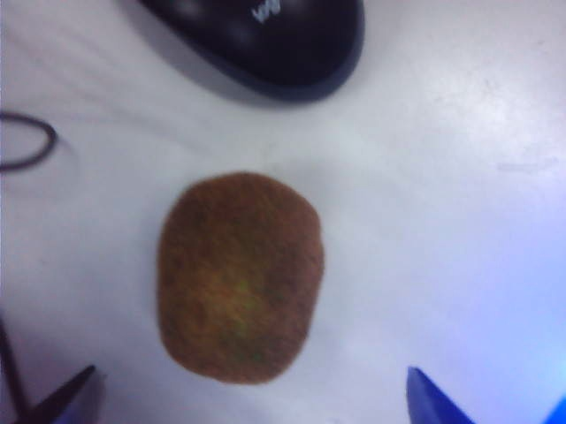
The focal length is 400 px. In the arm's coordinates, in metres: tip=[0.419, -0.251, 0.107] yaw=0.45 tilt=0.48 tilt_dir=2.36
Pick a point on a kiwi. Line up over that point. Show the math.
Kiwi: pixel (240, 276)
Where the gripper would land: (273, 336)
Gap right in the picture ≈ -0.009 m
Gap up in the picture ≈ 0.018 m
Picture right, in the arm's axes = (cos(yaw), sin(yaw)) = (cos(0.45), sin(0.45)) = (0.900, 0.435)
Picture up, in the arm's axes = (-sin(yaw), cos(yaw)) = (-0.435, 0.900)
Move = gap right × picture right + gap up × picture up = -0.009 × (0.900, 0.435) + 0.018 × (-0.435, 0.900) = (-0.016, 0.012) m
Target = tip + move = (0.419, -0.251) + (-0.016, 0.012) = (0.403, -0.239) m
Distance to move = √((-0.016)² + 0.012²) = 0.02000 m
Lined up already (within 0.02 m)? 0.02000 ≥ 0.02, so no
